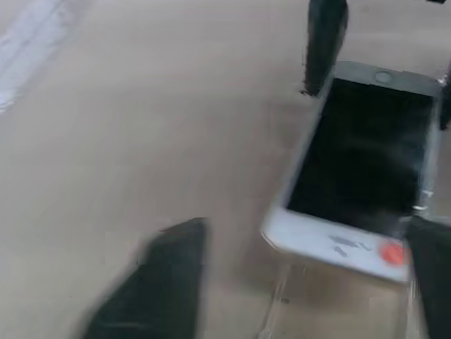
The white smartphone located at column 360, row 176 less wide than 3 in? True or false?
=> true
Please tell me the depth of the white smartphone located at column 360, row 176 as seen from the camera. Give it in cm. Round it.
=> 17
